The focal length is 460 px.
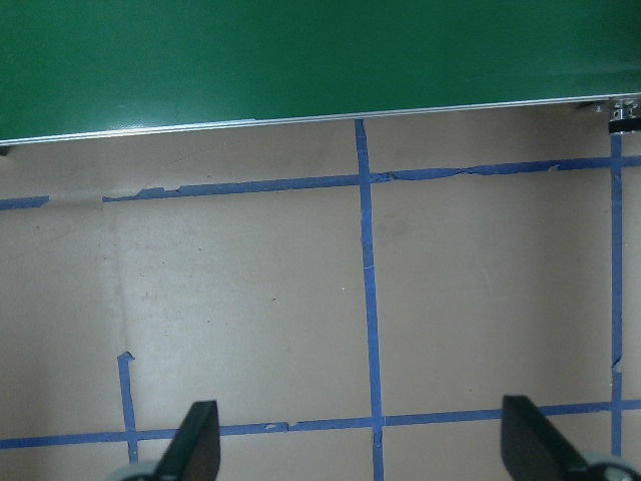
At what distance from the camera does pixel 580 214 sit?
447 millimetres

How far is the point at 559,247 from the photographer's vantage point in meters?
0.45

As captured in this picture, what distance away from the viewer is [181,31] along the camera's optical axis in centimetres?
36.4

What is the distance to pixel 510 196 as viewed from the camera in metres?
0.45

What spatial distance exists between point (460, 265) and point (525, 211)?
80 mm

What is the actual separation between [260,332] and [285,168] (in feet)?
0.53

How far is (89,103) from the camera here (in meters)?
0.37

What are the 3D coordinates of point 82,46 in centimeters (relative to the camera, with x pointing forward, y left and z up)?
(36.6, 19.2, 15.3)

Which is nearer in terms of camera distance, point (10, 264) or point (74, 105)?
point (74, 105)

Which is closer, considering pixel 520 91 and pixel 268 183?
pixel 520 91

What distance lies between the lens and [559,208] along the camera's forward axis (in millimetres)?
447

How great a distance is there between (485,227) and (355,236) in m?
0.13

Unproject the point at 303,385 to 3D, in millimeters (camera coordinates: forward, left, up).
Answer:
(465, 21, -146)

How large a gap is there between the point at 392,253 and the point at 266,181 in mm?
139

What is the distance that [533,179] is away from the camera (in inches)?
17.49

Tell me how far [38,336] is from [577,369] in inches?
21.24

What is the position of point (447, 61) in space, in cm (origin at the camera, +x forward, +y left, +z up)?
(36.5, -9.7, 14.1)

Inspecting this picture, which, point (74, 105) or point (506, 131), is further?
point (506, 131)

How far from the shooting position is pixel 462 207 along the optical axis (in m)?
0.45

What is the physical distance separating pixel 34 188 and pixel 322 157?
279 mm

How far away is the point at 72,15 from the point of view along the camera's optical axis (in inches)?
14.33
